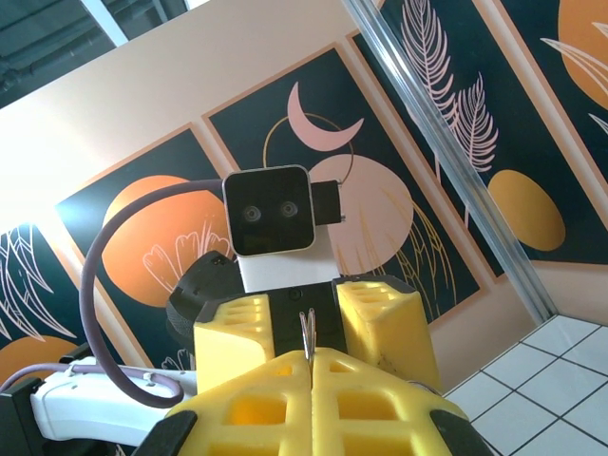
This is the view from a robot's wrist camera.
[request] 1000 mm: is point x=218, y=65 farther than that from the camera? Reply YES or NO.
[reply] NO
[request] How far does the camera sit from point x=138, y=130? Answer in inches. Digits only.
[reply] 29.1
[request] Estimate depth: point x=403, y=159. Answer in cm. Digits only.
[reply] 80.2
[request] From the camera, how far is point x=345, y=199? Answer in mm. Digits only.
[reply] 787
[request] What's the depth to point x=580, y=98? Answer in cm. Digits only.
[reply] 49.2
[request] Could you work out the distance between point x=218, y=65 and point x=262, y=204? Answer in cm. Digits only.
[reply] 67.7
